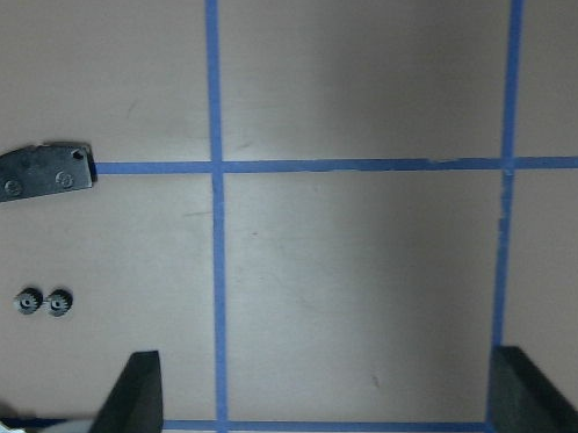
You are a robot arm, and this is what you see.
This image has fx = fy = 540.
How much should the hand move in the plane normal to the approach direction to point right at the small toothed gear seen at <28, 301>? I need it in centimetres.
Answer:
23.8 cm left, 9.7 cm down.
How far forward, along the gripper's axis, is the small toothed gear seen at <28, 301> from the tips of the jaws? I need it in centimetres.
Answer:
Approx. 30.5 cm.
